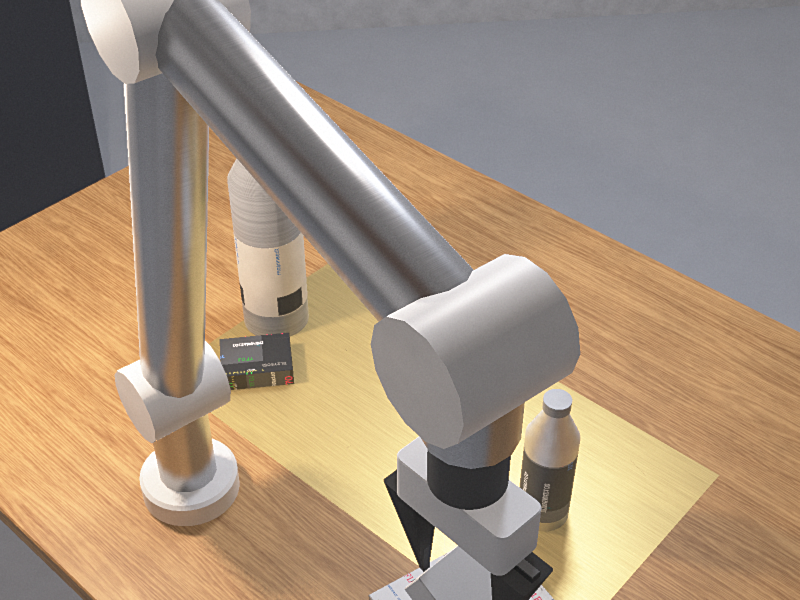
Camera-to-bottle at (267,259) range in millimeters?
Answer:
1416 millimetres
what's the real distance the bottle at (267,259) to the box at (257,361)
(in millimeters)
Answer:
131 millimetres
I want to know how far the box at (257,361) is from the camera. (in millimeters)
Answer:
1437 millimetres
Quick one: point (443,268) nearer the lens than point (372,595)?
Answer:
Yep
